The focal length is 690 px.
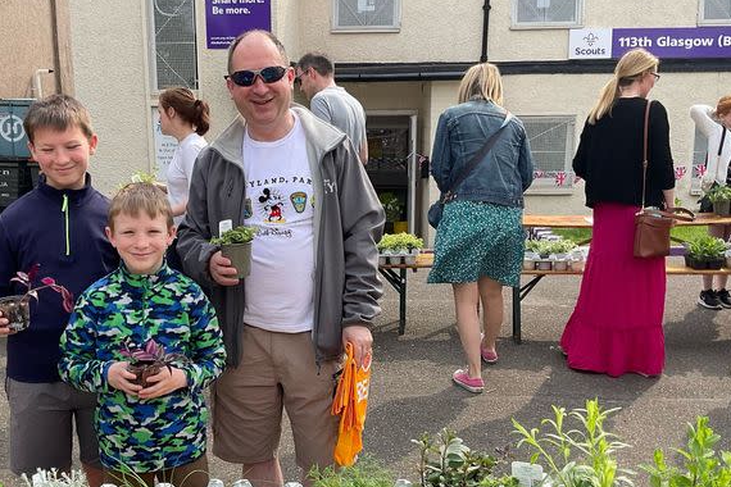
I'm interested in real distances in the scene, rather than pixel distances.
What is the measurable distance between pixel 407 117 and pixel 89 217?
32.0 ft

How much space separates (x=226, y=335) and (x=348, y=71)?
9.07 metres

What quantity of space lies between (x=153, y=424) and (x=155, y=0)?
29.5 ft

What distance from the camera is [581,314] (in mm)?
5258

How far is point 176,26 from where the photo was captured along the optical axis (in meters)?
10.0

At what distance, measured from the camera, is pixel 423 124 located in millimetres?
11781

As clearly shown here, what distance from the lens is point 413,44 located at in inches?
451

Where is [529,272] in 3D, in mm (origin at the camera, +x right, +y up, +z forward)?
(1429, -251, 6191)

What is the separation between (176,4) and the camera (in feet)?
32.6

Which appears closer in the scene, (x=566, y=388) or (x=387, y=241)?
(x=566, y=388)

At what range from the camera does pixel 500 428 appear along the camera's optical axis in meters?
4.35

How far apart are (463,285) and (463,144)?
95 cm

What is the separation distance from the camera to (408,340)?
243 inches

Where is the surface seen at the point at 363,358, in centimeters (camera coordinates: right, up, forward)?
(-1, -42, 253)

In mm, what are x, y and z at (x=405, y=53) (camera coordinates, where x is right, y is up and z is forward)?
(663, 3178, 11478)

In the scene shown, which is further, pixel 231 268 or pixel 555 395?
pixel 555 395

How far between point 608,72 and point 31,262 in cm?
1079

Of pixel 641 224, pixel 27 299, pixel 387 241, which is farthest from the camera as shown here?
pixel 387 241

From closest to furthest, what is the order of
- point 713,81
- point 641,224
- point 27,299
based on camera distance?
point 27,299, point 641,224, point 713,81

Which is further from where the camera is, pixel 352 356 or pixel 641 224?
pixel 641 224

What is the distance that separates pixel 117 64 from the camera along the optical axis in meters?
10.00

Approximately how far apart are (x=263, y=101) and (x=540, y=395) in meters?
3.27

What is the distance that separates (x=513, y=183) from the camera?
471 centimetres
